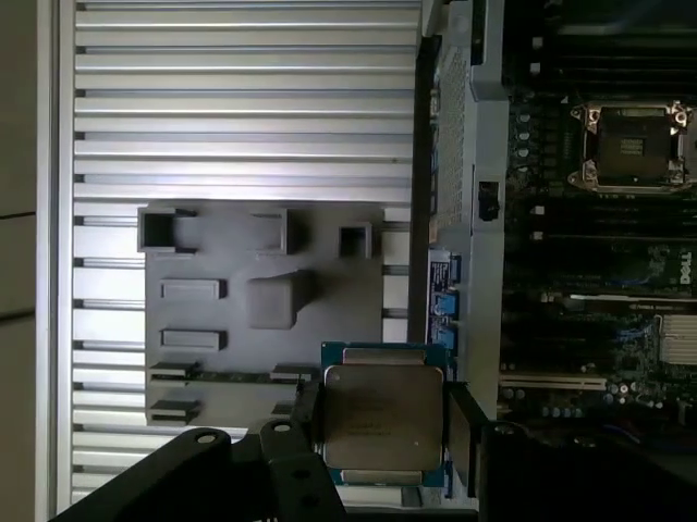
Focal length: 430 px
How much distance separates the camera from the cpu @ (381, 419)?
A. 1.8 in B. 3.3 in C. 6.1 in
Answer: C
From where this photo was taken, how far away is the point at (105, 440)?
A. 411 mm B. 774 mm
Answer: A
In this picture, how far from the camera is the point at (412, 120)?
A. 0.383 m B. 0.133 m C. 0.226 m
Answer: A
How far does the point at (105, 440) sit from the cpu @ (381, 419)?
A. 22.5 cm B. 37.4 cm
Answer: B
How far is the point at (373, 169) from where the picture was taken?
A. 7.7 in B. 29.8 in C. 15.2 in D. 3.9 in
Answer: C
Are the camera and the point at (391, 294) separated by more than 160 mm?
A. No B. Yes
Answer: B
